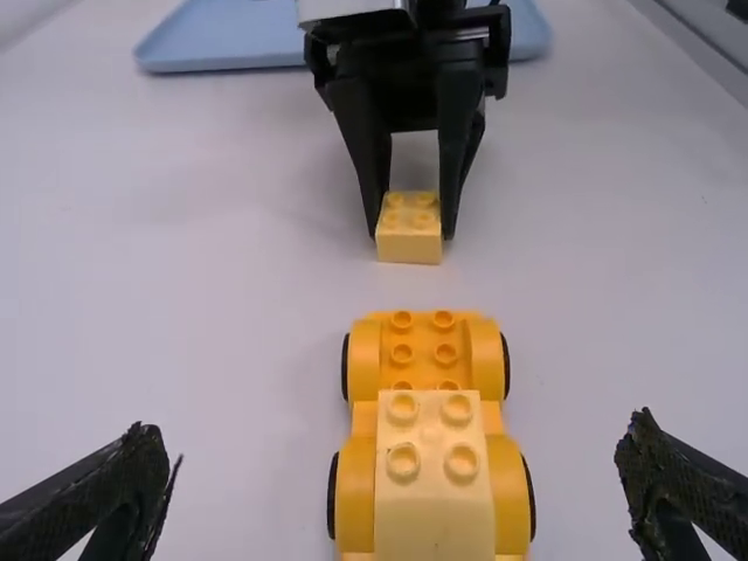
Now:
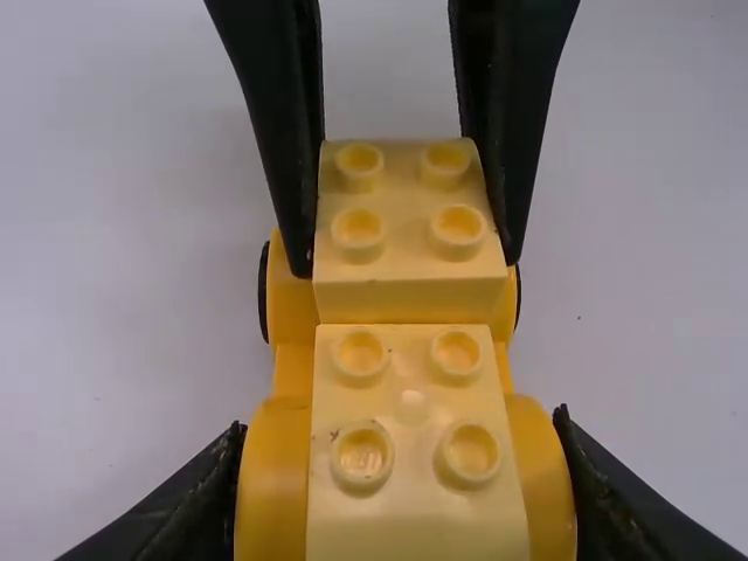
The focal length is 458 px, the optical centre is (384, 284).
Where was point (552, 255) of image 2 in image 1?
[523, 335]
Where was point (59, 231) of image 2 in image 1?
[184, 308]
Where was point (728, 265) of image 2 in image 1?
[657, 346]
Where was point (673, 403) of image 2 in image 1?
[598, 445]
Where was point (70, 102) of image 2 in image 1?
[190, 213]
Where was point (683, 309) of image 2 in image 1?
[616, 378]
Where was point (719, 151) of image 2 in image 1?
[666, 255]
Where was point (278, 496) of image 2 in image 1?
moved
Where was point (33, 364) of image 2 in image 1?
[171, 397]
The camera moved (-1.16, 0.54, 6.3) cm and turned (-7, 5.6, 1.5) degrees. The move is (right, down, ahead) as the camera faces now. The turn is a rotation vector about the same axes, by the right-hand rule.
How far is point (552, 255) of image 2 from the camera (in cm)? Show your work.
Match in image 1: (523, 335)
Lens distortion: small
Corrected for the turn = (523, 335) rotated by (7, -5.6, -1.5) degrees = (475, 275)
Parallax in x = 475 - 552 = -77 px
Pixels from centre = 475 - 384 = 91 px
Depth = (focal length * move right - pixels from centre * move ahead) / parallax = (458 * (-1.16) - 91 * 6.3) / (-77) = (-531.28 - 573.3) / (-77) = -1104.58 / (-77) = 14.3 cm
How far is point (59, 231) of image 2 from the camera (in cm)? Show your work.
Match in image 1: (184, 308)
Lens distortion: small
Corrected for the turn = (184, 308) rotated by (7, -5.6, -1.5) degrees = (128, 258)
Parallax in x = 128 - 59 = 69 px
Pixels from centre = 128 - 384 = -256 px
Depth = (focal length * move right - pixels from centre * move ahead) / parallax = (458 * (-1.16) - (-256) * 6.3) / 69 = (-531.28 - (-1612.8)) / 69 = 1081.52 / 69 = 15.7 cm
